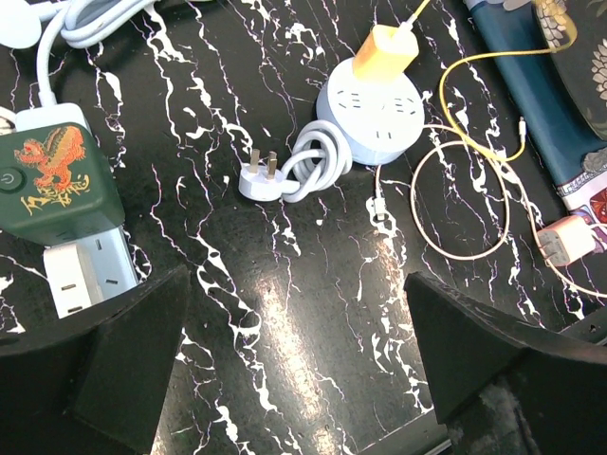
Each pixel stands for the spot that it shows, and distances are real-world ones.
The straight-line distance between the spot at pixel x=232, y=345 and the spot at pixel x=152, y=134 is 7 in.
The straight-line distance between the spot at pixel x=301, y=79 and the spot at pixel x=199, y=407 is 12 in.
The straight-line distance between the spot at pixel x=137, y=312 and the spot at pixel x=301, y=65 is 13 in.
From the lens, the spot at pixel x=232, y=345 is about 12 in away.
